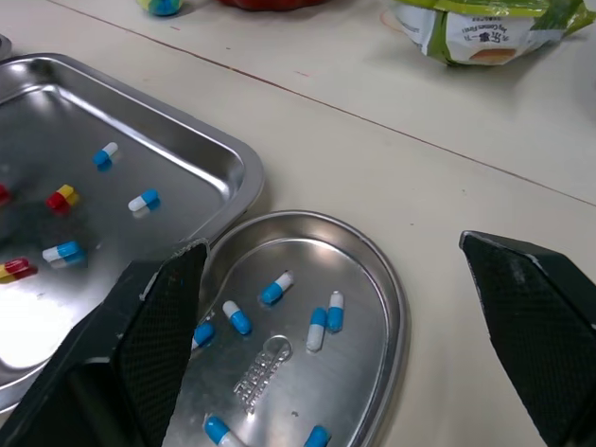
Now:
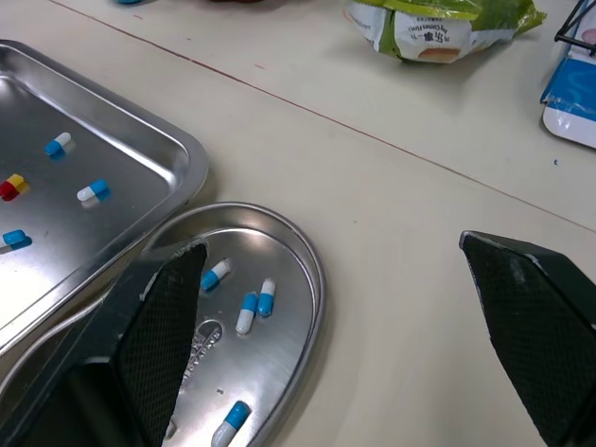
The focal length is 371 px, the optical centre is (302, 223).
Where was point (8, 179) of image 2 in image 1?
[59, 190]
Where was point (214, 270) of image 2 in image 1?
[278, 282]
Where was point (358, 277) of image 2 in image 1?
[430, 289]
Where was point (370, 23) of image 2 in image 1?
[419, 25]
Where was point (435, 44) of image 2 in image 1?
[491, 44]
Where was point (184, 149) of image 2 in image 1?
[238, 157]
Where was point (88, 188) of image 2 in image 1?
[139, 198]
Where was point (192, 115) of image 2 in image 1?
[238, 122]
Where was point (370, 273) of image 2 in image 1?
[443, 284]
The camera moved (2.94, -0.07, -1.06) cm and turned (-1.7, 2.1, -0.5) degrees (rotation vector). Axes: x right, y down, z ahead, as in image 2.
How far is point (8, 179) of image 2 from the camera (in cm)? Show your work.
Match in image 1: (59, 190)
Lens distortion: small
Corrected for the turn = (59, 190) rotated by (1.7, -2.1, 0.5) degrees = (39, 176)
Parallax in x = 39 − 8 = 31 px
Pixels from centre = 39 − 302 = -263 px
Depth = (focal length × move right − pixels from centre × move ahead) / parallax = (371 × 2.94 − (-263) × (-1.06)) / 31 = (1090.74 − 278.78) / 31 = 811.96 / 31 = 26.2 cm
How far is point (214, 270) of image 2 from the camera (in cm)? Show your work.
Match in image 1: (278, 282)
Lens distortion: small
Corrected for the turn = (278, 282) rotated by (1.7, -2.1, 0.5) degrees = (264, 271)
Parallax in x = 264 − 214 = 50 px
Pixels from centre = 264 − 302 = -38 px
Depth = (focal length × move right − pixels from centre × move ahead) / parallax = (371 × 2.94 − (-38) × (-1.06)) / 50 = (1090.74 − 40.28) / 50 = 1050.46 / 50 = 21.0 cm
